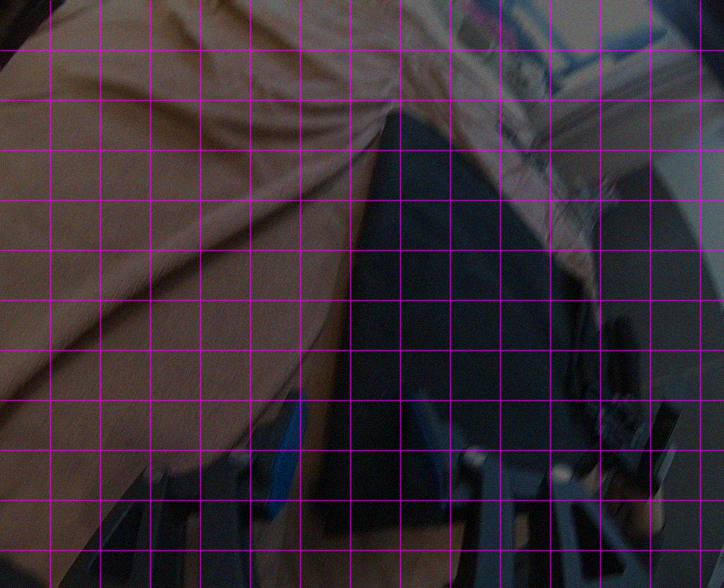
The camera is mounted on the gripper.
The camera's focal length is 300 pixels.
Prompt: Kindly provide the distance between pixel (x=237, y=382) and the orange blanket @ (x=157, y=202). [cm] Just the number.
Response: 8.3

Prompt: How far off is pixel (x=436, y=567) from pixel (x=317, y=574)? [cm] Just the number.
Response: 8.2

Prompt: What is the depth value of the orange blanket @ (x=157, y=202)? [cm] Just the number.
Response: 10.1

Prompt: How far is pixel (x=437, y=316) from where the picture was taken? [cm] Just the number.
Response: 15.8

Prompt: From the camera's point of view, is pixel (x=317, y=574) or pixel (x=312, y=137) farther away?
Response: pixel (x=312, y=137)

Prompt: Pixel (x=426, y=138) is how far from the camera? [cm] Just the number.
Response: 24.0

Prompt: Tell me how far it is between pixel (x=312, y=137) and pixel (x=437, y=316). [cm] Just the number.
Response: 13.5

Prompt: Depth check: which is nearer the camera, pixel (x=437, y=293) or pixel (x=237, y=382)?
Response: pixel (x=237, y=382)

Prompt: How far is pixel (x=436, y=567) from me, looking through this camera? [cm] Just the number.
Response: 11.4

